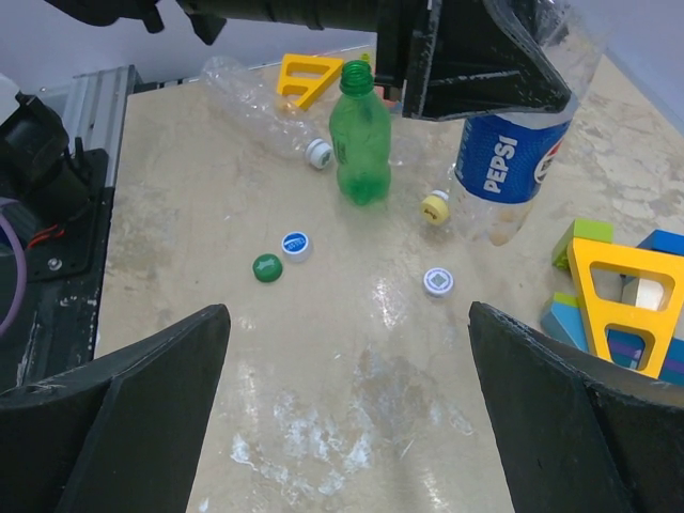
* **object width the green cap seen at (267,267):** 30 mm.
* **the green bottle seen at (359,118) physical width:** 58 mm.
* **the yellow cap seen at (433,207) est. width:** 29 mm.
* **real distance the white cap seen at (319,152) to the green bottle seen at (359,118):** 120 mm.
